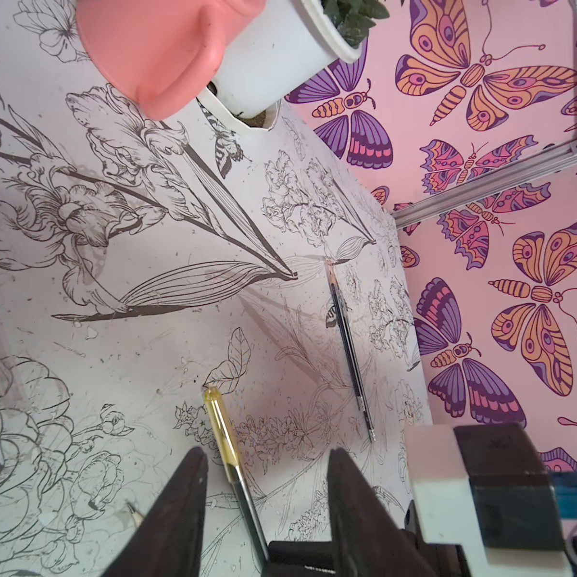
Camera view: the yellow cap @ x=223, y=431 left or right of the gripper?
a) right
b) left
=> b
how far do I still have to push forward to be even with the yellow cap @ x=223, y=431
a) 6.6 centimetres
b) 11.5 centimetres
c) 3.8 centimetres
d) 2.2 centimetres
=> b
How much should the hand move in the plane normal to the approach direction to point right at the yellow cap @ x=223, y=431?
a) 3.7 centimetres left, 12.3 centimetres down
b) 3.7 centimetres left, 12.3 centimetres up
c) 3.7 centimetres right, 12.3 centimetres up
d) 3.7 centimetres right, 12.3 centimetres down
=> a
